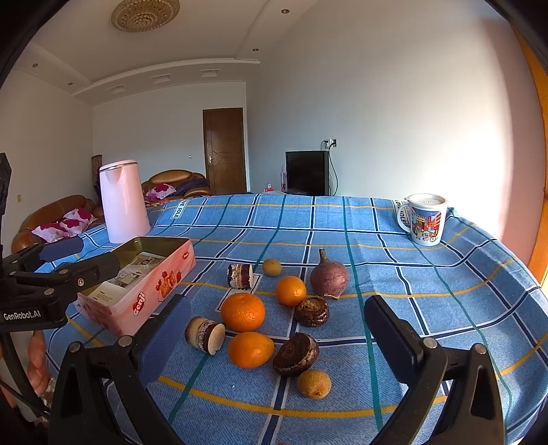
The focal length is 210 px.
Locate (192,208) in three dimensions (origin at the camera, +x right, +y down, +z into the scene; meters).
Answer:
(-0.246, -0.081, 0.577)

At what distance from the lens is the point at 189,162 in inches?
153.73

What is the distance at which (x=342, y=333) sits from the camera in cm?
19.3

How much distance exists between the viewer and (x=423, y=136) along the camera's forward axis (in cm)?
89.1

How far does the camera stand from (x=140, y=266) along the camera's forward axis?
335 mm

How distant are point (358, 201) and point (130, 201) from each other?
0.598 m

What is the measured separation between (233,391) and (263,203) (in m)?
0.464

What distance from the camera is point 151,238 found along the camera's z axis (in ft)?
1.174

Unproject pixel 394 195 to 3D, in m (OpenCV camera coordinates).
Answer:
(0.778, -0.267, 1.222)

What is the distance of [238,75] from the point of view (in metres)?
3.328

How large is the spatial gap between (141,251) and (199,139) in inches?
166.69

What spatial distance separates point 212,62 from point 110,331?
4.081m

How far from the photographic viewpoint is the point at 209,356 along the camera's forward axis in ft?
0.565

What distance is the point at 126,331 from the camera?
0.177 metres

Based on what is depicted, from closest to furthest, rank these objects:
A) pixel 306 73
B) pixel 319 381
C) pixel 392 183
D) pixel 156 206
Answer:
pixel 319 381, pixel 156 206, pixel 392 183, pixel 306 73

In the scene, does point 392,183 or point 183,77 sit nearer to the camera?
point 392,183

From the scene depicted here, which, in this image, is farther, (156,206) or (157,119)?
(157,119)
